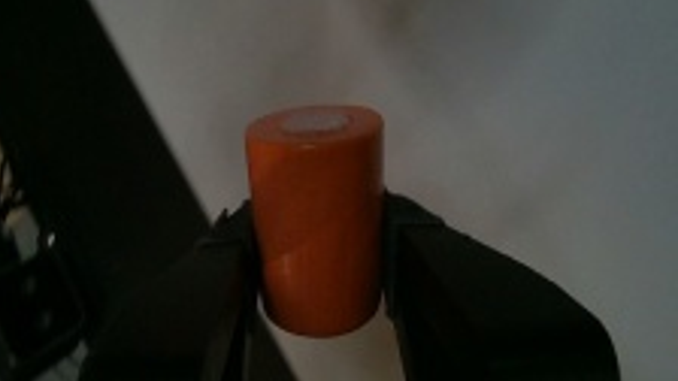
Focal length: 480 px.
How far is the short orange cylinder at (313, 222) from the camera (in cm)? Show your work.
Actual size ≈ 2.8 cm
Opposite edges: (255, 222), (379, 222)
Size in pixels = 379 − 255 = 124 px
Depth = focal length × actual size ÷ size in pixels = 480 × 2.8 ÷ 124 = 10.8 cm
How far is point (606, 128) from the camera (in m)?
0.154
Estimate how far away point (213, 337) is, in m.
0.081
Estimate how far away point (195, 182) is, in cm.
23.2
